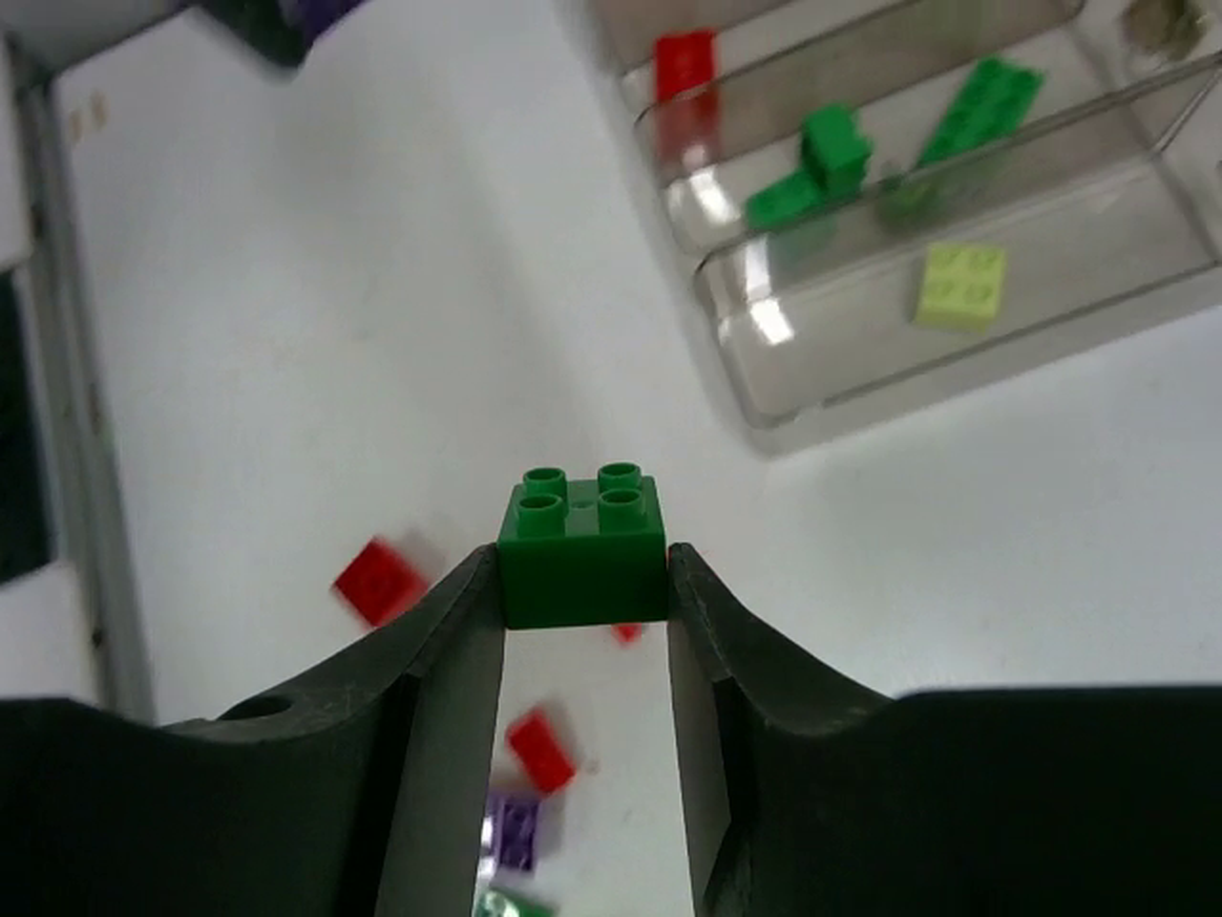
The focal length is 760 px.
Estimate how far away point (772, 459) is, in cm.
34.6
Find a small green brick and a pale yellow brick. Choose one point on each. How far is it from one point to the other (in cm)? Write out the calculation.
Small green brick: at (583, 549), depth ≈ 14.1 cm
Pale yellow brick: at (965, 283), depth ≈ 32.7 cm
Offset in the image plane ≈ 18.5 cm
Depth offset = 32.7 − 14.1 = 18.6 cm
Distance = √(offset in the image plane² + depth offset²) = √(18.5² + 18.6²) = 26.2 cm
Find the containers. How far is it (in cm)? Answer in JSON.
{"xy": [800, 411], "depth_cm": 33.9}
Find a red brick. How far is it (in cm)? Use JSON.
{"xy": [684, 63], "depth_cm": 38.1}
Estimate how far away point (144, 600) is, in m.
0.39
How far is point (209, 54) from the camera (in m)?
0.48
